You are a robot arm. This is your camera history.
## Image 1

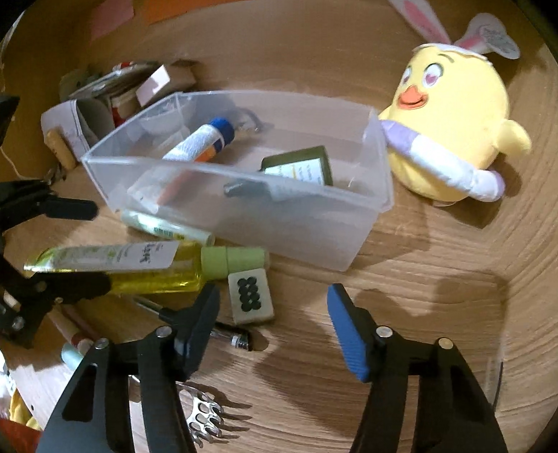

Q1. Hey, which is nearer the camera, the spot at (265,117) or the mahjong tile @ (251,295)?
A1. the mahjong tile @ (251,295)

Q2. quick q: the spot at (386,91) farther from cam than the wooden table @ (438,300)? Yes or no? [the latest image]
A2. yes

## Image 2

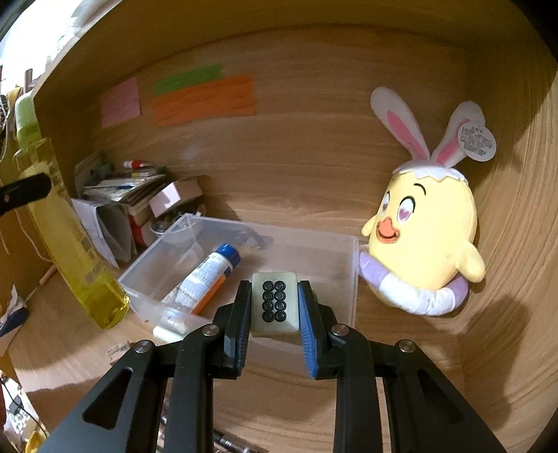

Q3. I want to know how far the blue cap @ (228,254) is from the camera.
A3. about 0.303 m

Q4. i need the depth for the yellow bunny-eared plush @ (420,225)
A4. about 0.188 m

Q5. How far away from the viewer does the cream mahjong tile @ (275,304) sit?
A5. about 0.106 m

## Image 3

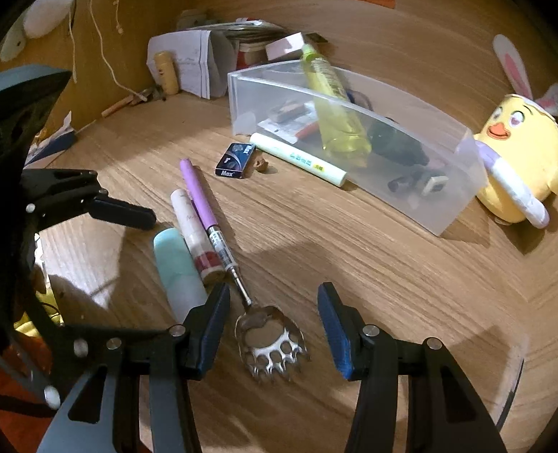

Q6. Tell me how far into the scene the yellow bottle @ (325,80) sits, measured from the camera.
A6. about 0.210 m

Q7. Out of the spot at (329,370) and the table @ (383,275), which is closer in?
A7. the spot at (329,370)

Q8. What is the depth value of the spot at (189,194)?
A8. about 0.181 m

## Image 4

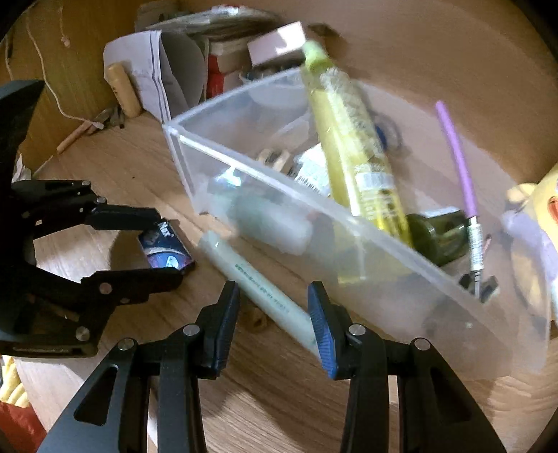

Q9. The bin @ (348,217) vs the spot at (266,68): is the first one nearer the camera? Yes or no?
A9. yes

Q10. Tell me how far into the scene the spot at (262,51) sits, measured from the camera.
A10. about 0.192 m

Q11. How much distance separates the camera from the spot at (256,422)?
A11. about 0.085 m

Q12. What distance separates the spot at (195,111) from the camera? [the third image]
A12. about 0.300 m

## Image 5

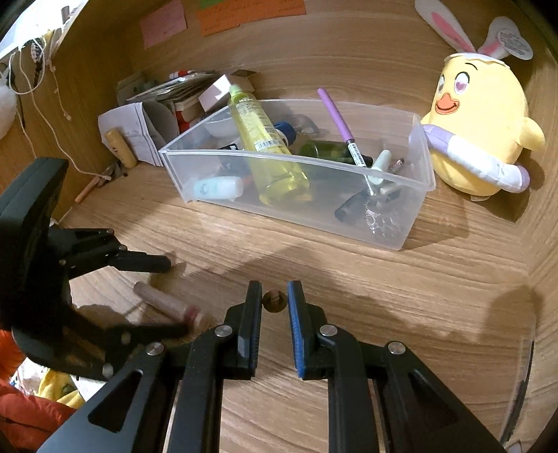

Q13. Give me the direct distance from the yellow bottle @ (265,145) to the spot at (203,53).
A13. about 0.314 m

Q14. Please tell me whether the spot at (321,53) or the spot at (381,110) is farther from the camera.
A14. the spot at (321,53)

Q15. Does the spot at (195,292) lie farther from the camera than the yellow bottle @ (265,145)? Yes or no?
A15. no

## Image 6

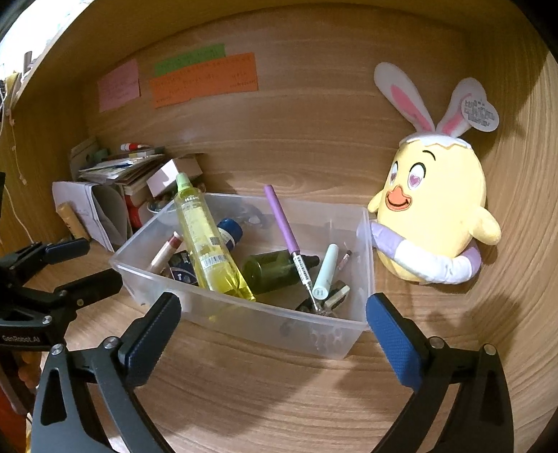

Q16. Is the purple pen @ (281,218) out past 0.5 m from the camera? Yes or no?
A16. no

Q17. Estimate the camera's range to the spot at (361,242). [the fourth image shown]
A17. about 0.073 m

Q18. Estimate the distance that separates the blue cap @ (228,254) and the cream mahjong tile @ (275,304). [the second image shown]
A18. about 0.208 m

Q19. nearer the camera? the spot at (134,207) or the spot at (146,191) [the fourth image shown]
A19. the spot at (134,207)

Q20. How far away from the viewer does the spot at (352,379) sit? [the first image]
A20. about 0.106 m

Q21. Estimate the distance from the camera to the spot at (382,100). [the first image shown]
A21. about 0.258 m

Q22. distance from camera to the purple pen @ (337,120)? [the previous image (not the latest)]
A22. about 0.218 m

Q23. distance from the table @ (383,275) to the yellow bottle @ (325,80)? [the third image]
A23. about 0.213 m

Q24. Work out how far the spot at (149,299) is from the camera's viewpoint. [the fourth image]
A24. about 0.123 m

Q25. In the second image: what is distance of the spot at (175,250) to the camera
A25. about 0.305 m

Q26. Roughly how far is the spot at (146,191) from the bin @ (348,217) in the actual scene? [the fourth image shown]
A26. about 0.181 m

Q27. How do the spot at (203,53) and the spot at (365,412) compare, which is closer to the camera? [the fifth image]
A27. the spot at (365,412)

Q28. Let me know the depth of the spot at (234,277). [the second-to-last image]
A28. about 0.180 m

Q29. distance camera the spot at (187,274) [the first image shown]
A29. about 0.130 m

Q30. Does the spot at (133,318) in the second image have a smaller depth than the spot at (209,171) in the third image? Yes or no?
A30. no

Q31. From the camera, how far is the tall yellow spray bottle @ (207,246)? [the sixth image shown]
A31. about 0.226 m

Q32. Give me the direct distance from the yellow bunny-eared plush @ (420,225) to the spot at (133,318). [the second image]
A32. about 0.377 m

